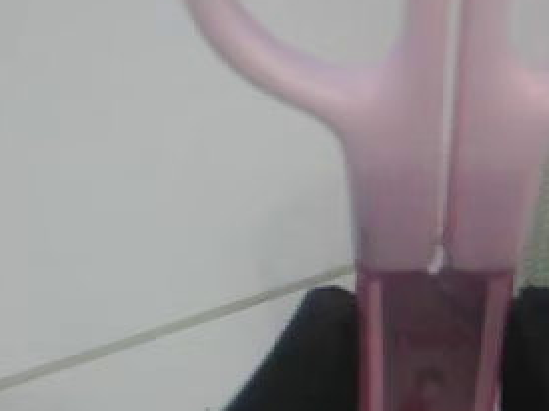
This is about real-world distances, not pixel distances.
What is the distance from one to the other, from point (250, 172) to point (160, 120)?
52 mm

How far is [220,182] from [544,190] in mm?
143

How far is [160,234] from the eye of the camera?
395 millimetres

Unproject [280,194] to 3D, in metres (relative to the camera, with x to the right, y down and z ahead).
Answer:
(0.003, -0.005, 0.416)

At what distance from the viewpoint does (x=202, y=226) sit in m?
0.40

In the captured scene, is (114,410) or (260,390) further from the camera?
(114,410)

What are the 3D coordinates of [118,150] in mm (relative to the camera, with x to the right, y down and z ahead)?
(-65, -24, 430)

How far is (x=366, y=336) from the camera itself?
0.369 feet

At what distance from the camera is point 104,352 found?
1.156 ft

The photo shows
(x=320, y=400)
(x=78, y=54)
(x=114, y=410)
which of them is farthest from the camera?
(x=78, y=54)

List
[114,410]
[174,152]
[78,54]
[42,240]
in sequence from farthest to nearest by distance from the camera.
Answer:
[78,54] > [174,152] > [42,240] > [114,410]

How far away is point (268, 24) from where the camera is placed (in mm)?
514

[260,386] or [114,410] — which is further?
[114,410]

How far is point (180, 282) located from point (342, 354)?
0.911ft

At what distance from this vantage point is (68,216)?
0.40 metres

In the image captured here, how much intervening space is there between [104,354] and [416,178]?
0.26 metres

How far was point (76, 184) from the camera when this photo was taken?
413mm

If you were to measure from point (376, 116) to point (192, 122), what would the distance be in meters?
0.35

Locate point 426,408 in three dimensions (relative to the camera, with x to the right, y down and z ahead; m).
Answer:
(0.018, 0.024, 0.117)

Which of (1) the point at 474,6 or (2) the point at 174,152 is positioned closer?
(1) the point at 474,6

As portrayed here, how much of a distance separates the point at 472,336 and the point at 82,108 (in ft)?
1.18

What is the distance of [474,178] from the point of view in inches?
4.10

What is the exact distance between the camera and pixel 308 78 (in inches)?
3.91
